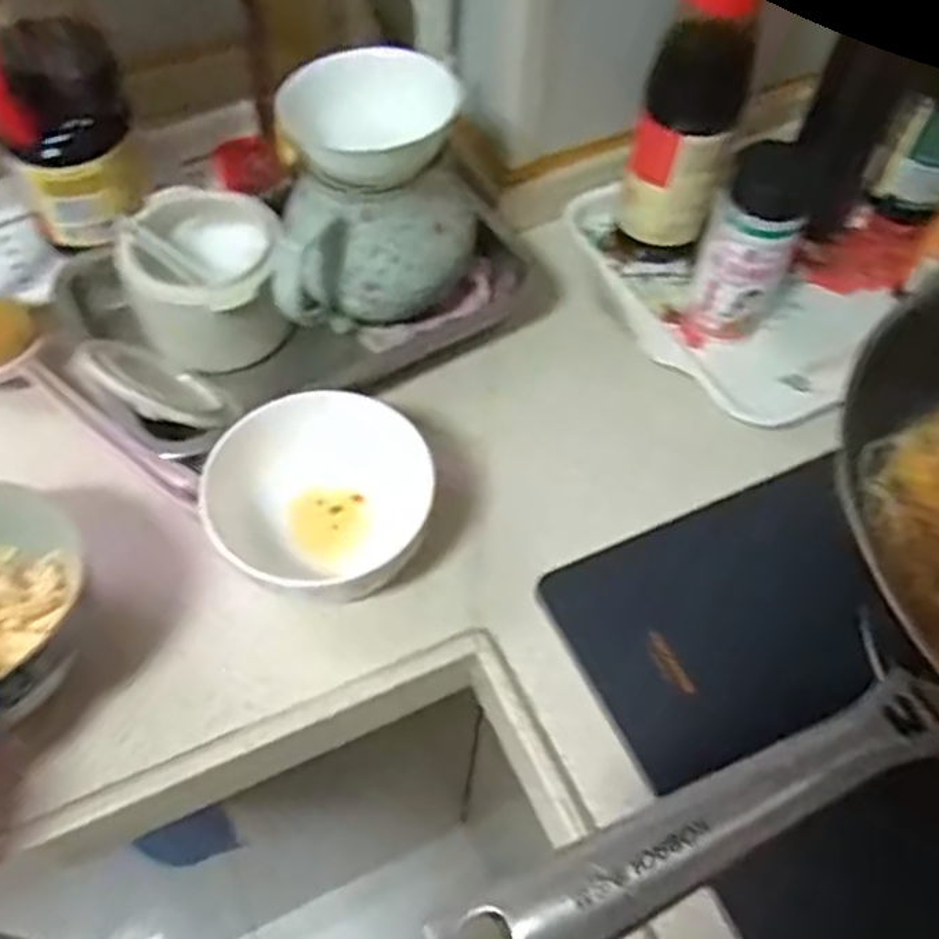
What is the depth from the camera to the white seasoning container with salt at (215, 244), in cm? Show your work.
Opposite edges: (203, 188), (203, 374)
True size across the view: about 13.2 cm
Size in the image = 374 - 188 = 186 px
Focal length: about 870 px
Distance from the camera = focal length * true size / size in the image = 870 * 13.2 / 186 = 61.7 cm
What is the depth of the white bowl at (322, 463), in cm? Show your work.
Opposite edges: (199, 495), (435, 495)
True size across the view: about 14.4 cm
Size in the image = 435 - 199 = 236 px
Distance from the camera = focal length * true size / size in the image = 870 * 14.4 / 236 = 53.1 cm
